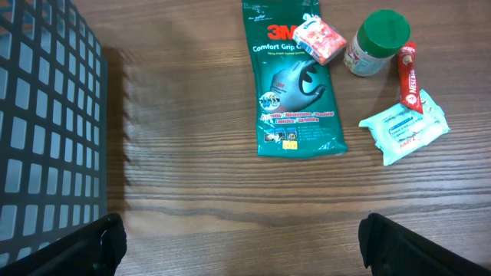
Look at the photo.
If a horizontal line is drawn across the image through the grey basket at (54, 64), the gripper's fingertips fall below it.
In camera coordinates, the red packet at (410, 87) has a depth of 37.8 centimetres.
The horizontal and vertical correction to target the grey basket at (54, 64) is 20.6 centimetres left and 2.7 centimetres up.
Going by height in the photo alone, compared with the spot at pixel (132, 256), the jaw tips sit higher.
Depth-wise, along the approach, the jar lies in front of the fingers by 30.5 centimetres.
